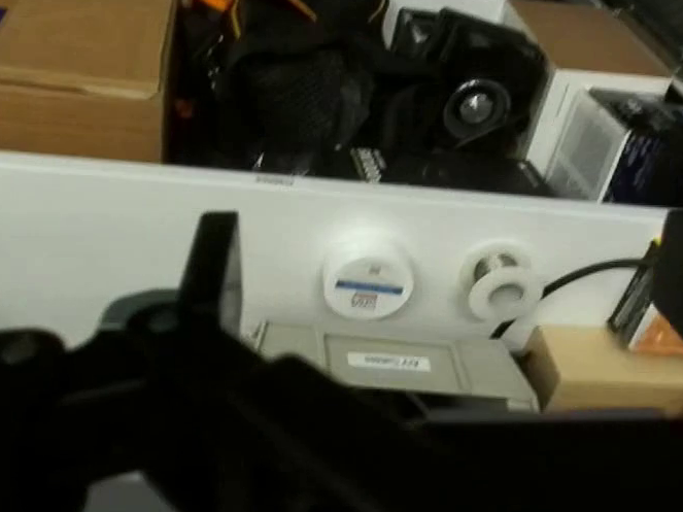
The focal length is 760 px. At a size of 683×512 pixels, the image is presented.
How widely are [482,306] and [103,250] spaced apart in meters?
0.274

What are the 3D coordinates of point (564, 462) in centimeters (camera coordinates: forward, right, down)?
(8.9, 2.6, 2.4)

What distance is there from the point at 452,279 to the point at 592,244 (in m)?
0.106

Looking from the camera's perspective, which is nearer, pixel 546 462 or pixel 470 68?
pixel 546 462

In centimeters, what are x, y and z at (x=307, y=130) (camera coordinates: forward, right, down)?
(66.6, -3.0, -11.2)

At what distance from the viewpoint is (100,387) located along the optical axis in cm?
10.2

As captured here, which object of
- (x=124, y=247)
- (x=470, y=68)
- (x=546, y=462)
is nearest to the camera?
(x=546, y=462)

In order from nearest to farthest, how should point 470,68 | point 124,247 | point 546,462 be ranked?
1. point 546,462
2. point 124,247
3. point 470,68

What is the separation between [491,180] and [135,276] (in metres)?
0.369

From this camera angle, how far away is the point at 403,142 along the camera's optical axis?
746 mm

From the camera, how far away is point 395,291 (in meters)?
0.549

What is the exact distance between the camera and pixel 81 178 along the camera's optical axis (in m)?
0.482

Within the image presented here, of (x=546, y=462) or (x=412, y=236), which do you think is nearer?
(x=546, y=462)

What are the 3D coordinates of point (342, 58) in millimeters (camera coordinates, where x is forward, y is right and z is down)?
(671, 1, -178)

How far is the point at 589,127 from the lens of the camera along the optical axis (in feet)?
2.406

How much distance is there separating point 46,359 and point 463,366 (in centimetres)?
47.9

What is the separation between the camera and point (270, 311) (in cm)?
56.3

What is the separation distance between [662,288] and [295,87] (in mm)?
528

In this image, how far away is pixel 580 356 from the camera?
58.7 cm

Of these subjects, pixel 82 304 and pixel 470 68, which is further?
pixel 470 68

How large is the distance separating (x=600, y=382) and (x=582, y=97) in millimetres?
311

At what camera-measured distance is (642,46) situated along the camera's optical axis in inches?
32.28

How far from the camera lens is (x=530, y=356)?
0.613 metres
